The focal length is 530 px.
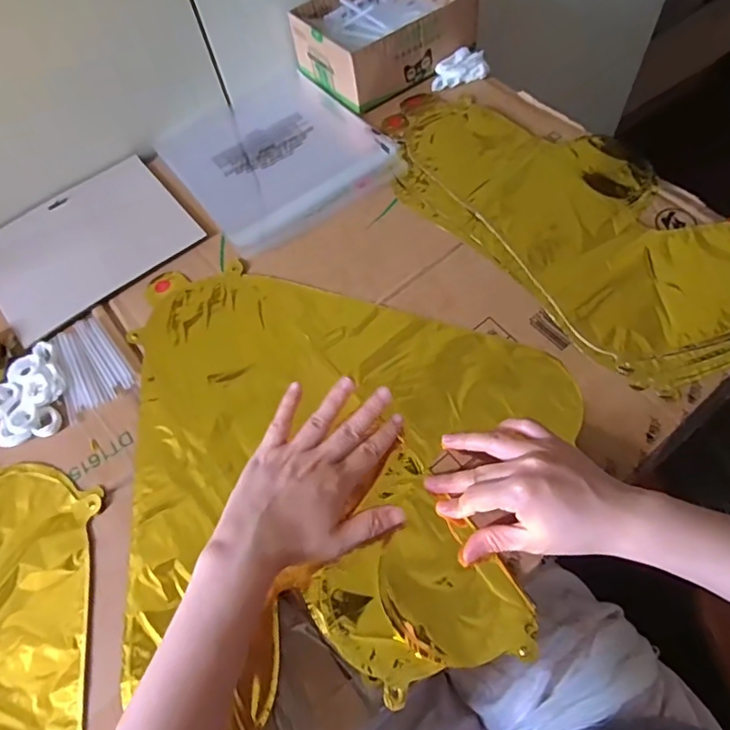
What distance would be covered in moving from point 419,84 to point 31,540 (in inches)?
23.90

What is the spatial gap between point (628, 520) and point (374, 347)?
0.775 feet

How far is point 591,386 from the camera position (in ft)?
1.425

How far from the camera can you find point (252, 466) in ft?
1.268

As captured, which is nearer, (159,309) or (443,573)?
(443,573)

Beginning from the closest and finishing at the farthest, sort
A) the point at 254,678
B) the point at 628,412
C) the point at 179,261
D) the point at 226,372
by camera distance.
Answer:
1. the point at 254,678
2. the point at 628,412
3. the point at 226,372
4. the point at 179,261

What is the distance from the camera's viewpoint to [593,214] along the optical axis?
19.61 inches

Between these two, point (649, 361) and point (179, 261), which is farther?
point (179, 261)

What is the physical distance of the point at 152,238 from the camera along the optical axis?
0.555 metres

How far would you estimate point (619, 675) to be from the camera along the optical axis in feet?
1.614

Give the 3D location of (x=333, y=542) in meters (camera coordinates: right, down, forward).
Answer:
(-0.021, 0.121, 0.363)

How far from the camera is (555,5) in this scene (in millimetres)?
1301

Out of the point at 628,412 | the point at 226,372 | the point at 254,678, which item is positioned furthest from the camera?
the point at 226,372

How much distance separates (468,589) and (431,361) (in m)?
0.183

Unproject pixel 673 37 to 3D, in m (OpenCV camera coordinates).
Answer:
(0.890, -0.944, 1.510)

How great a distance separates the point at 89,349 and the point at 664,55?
181.0 cm

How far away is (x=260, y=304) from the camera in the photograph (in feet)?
1.642

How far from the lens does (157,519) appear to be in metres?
0.416

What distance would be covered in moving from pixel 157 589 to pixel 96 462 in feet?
0.402

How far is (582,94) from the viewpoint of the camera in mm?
1398

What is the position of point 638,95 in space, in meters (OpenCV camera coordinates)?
(0.875, -0.860, 1.673)

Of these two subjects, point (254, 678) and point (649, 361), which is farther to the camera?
point (649, 361)

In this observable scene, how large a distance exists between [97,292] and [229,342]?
0.158 metres
